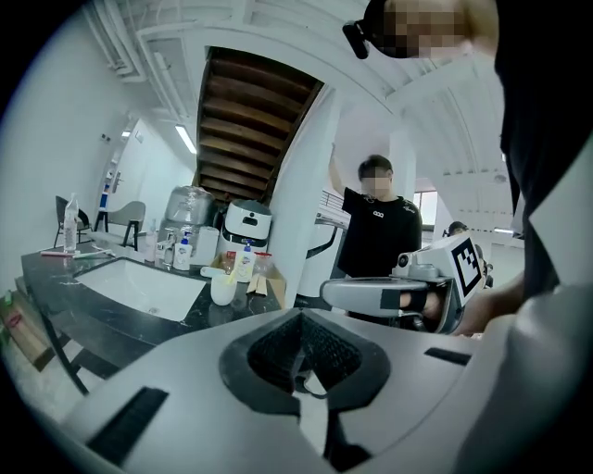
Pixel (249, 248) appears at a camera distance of 0.62 metres.
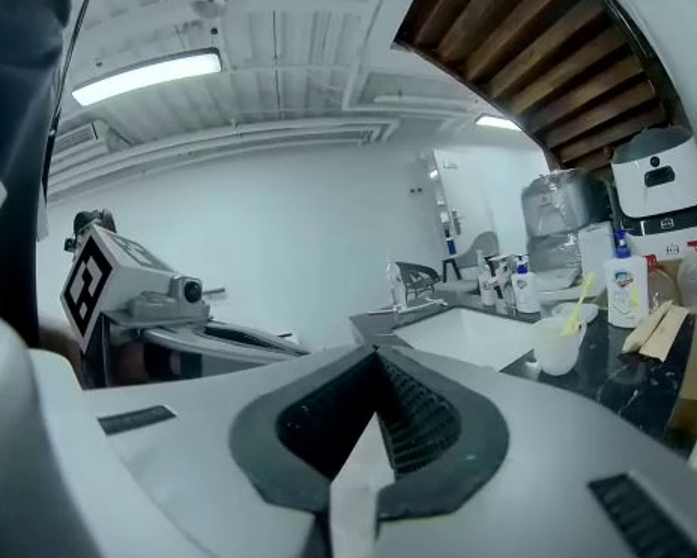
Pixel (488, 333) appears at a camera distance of 0.56 metres.
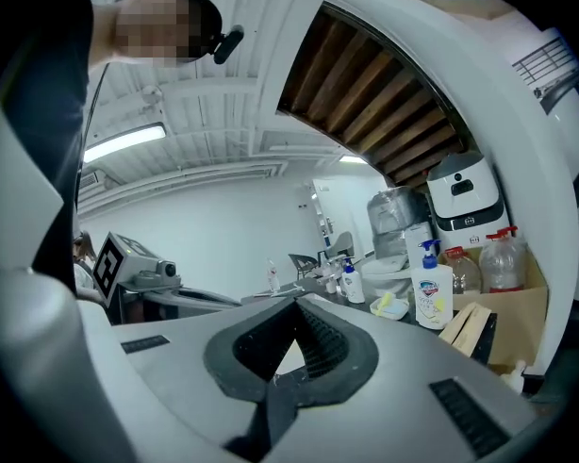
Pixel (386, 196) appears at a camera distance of 1.26 metres.
